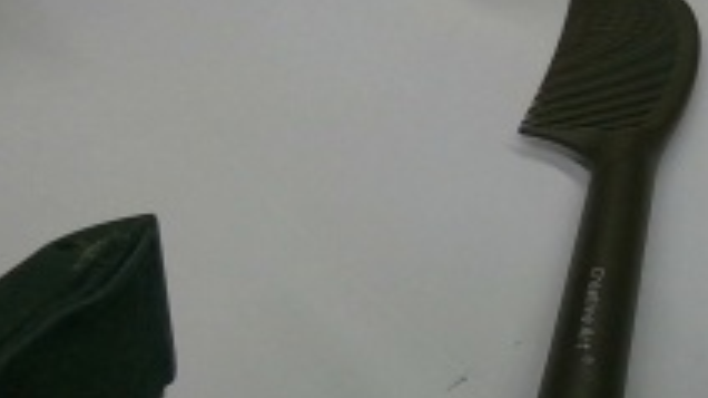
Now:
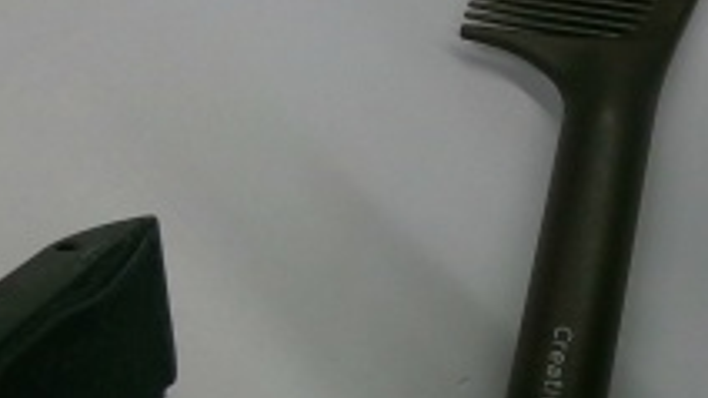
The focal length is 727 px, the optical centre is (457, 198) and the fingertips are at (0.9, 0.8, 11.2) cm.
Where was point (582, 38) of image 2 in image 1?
[601, 129]
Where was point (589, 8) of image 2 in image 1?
[605, 114]
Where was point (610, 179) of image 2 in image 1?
[624, 198]
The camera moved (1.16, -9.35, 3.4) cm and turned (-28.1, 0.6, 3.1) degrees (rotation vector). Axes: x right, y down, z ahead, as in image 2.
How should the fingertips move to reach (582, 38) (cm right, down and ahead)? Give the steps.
Same point in image 1: (601, 129)
Lens distortion: small
Corrected for the turn = (601, 129) rotated by (28.1, -0.6, -3.1) degrees = (605, -293)
Disparity in y = -293 − 38 = -331 px
Pixels from centre = -293 − 198 = -491 px
Depth = (focal length × move down − pixels from centre × move ahead) ÷ disparity = (727 × (-9.35) − (-491) × 3.4) ÷ (-331) = (-6797.45 − (-1669.4)) ÷ (-331) = -5128.05 ÷ (-331) = 15.5 cm
Right of the camera = (x − centre x) × depth ÷ focal length = (582 − 457) × 15.5 ÷ 727 = 2.7 cm
Down from the camera = (y − centre y) × depth ÷ focal length = (38 − 198) × 15.5 ÷ 727 = -3.4 cm
From the fingertips = (right, down, depth) − fingertips = (2.7, -3.4, 15.5) − (0.9, 0.8, 11.2) = (1.8, -4.2, 4.3) cm
Would closing now pinch that exact spot? no
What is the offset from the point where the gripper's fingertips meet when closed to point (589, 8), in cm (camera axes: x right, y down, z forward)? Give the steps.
Same point in image 1: (605, 114)
Lens distortion: small
Corrected for the turn = (605, 114) rotated by (28.1, -0.6, -3.1) degrees = (610, -315)
Disparity in y = -315 − 8 = -323 px
Pixels from centre = -315 − 198 = -513 px
Depth = (focal length × move down − pixels from centre × move ahead) ÷ disparity = (727 × (-9.35) − (-513) × 3.4) ÷ (-323) = (-6797.45 − (-1744.2)) ÷ (-323) = -5053.25 ÷ (-323) = 15.6 cm
Right of the camera = (x − centre x) × depth ÷ focal length = (589 − 457) × 15.6 ÷ 727 = 2.8 cm
Down from the camera = (y − centre y) × depth ÷ focal length = (8 − 198) × 15.6 ÷ 727 = -4.1 cm
From the fingertips = (right, down, depth) − fingertips = (2.8, -4.1, 15.6) − (0.9, 0.8, 11.2) = (1.9, -4.9, 4.4) cm
Would closing now pinch that exact spot? no
